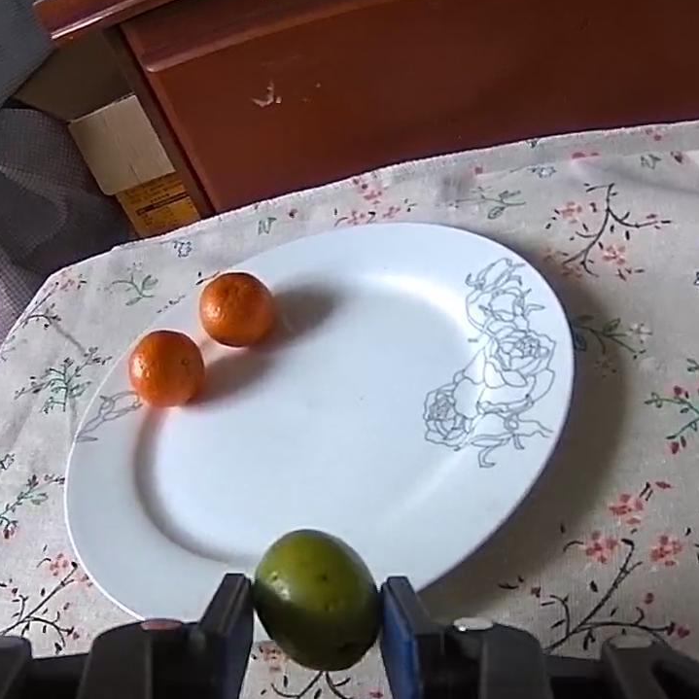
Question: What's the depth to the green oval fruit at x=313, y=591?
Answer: Approximately 13.6 centimetres.

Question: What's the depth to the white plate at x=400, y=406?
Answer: Approximately 26.6 centimetres.

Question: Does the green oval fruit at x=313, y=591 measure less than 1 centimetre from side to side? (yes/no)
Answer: no

